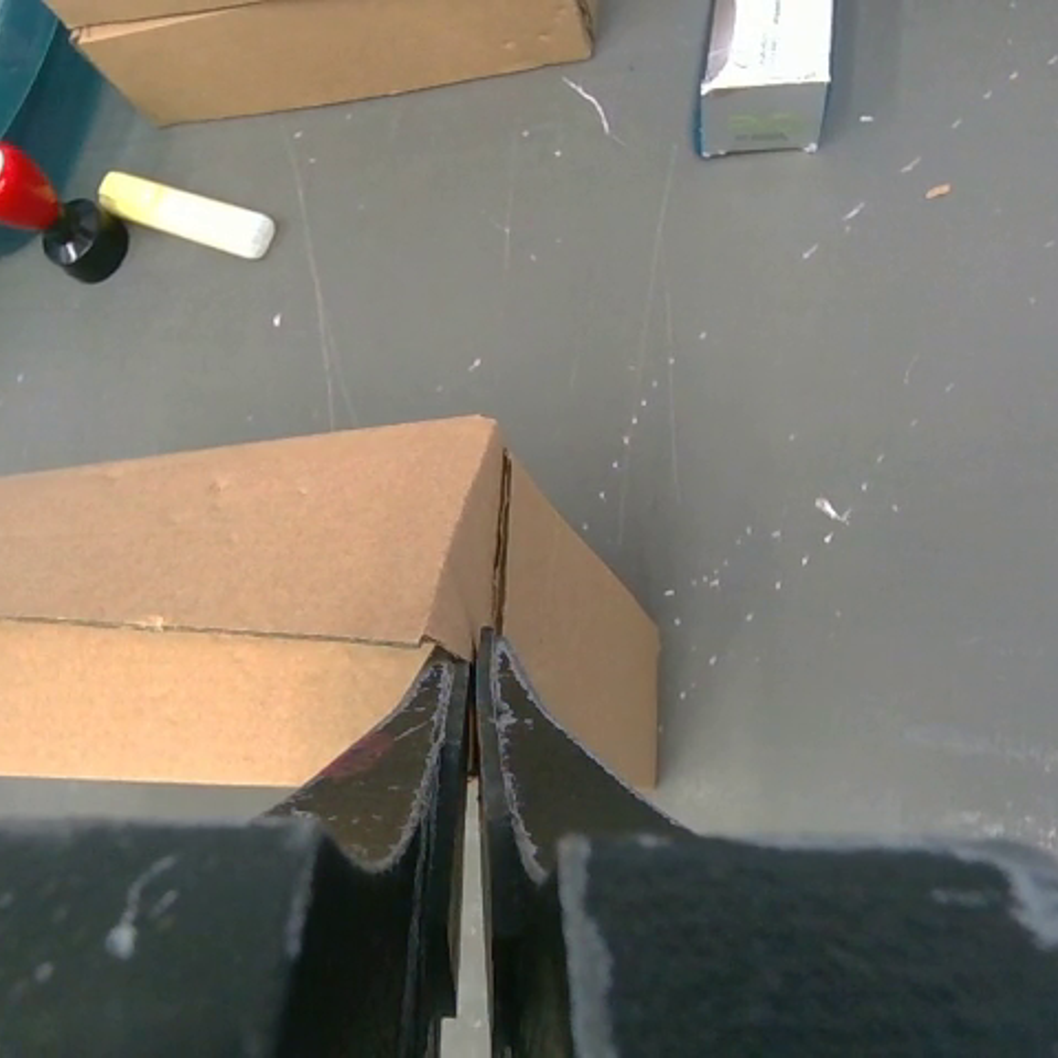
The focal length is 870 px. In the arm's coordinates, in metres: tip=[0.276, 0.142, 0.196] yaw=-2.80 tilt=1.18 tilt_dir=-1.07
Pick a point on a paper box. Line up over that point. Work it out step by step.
Paper box: pixel (192, 60)
Where the gripper would land: (476, 653)
Gap right in the picture ≈ -0.211 m
Gap up in the picture ≈ 0.330 m
Picture right, in the arm's axes = (cos(yaw), sin(yaw)) = (cos(-2.80), sin(-2.80)) = (-0.942, -0.335)
Picture up, in the arm's axes = (-sin(yaw), cos(yaw)) = (0.335, -0.942)
Move = gap right × picture right + gap up × picture up = -0.211 × (-0.942, -0.335) + 0.330 × (0.335, -0.942) = (0.309, -0.240) m
Goal = tip + move = (0.276, 0.142) + (0.309, -0.240) = (0.585, -0.098) m
Length of the move = √(0.309² + (-0.240)²) = 0.391 m
Lined up to begin with (within 0.02 m)? 0.391 ≥ 0.02, so no
